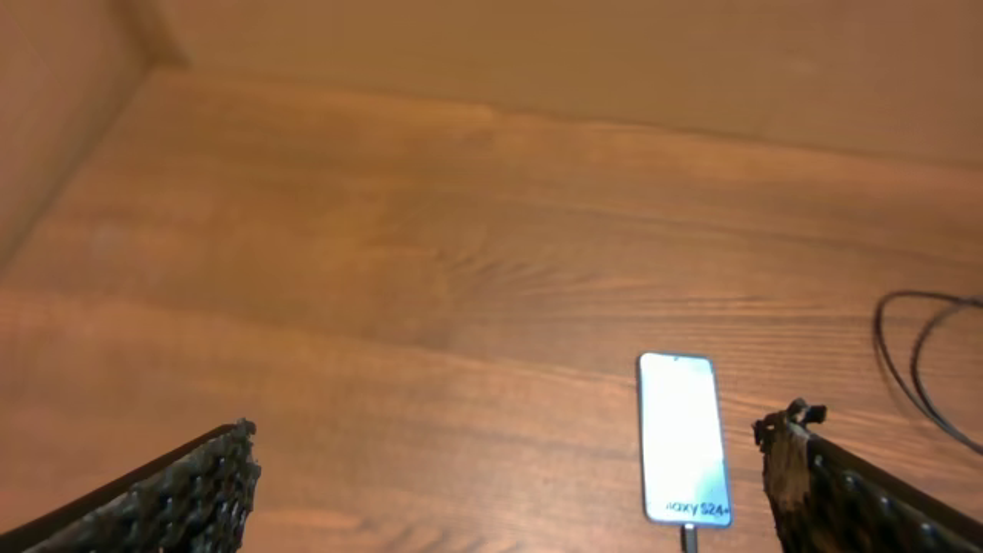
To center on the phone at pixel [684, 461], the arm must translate right.
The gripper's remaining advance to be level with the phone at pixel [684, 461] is 27.0 centimetres.
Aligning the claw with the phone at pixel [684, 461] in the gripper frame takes 17.8 centimetres right and 28.5 centimetres down.
